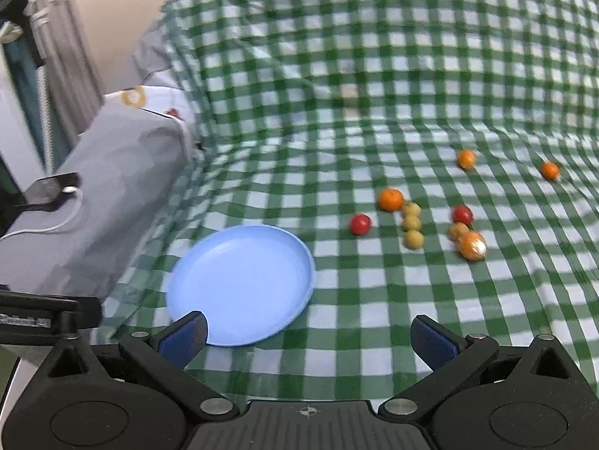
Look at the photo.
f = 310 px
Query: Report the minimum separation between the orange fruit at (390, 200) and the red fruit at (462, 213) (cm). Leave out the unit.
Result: 8.1
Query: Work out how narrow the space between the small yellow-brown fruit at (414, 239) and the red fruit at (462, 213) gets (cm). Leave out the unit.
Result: 7.2
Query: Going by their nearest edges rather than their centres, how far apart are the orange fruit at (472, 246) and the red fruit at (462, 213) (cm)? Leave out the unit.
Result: 4.3
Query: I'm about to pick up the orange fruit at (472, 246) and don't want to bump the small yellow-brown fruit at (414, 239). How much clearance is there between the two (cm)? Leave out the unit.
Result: 5.0
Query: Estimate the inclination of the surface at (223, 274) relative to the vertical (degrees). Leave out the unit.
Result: 86
